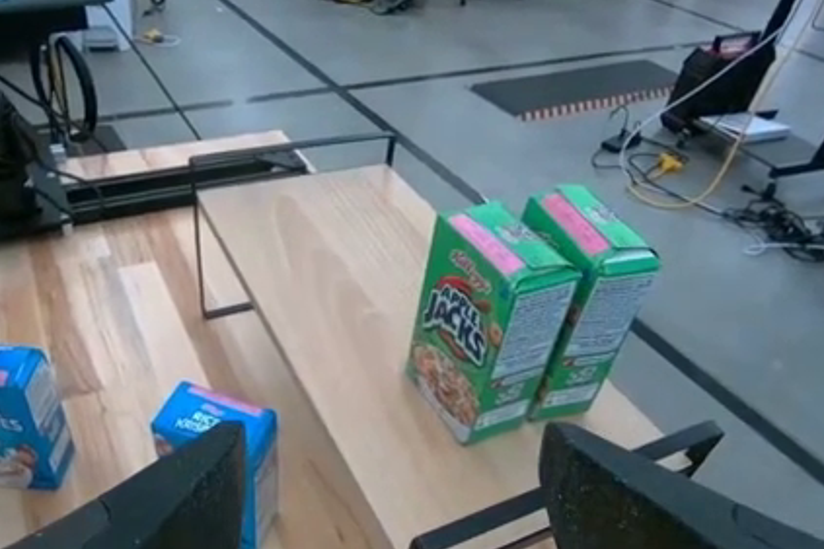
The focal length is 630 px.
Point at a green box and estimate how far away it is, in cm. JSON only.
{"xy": [614, 259], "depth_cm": 31.9}
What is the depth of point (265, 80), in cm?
339.6
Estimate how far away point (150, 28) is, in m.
3.898
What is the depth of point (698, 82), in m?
2.908
